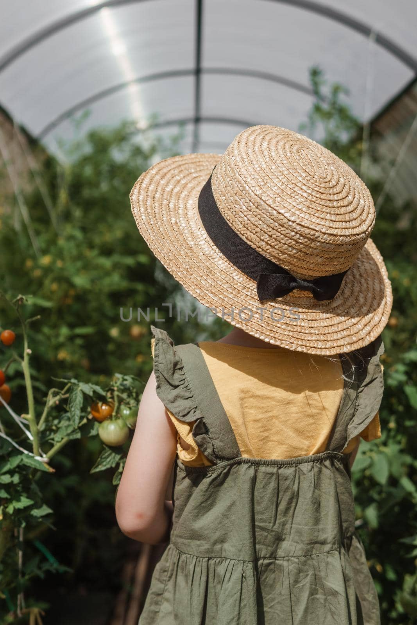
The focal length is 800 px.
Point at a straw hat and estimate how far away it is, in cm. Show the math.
Pixel: (271, 240)
Edge pixels: (154, 165), (389, 315)
Size in the image = √((389 - 154)² + (315 - 165)²) = 279 px
Real size ≈ 31.0 cm
Distance = focal length × real size / size in the image = 800 × 31.0 / 279 = 88.9 cm
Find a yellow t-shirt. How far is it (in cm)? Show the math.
Pixel: (273, 401)
Edge pixels: (168, 411), (378, 414)
Size in the image = √((378 - 168)² + (414 - 411)²) = 210 px
Real size ≈ 23.3 cm
Distance = focal length × real size / size in the image = 800 × 23.3 / 210 = 88.8 cm
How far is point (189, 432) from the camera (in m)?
0.841
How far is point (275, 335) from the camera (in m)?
0.862
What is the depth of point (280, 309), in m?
0.882
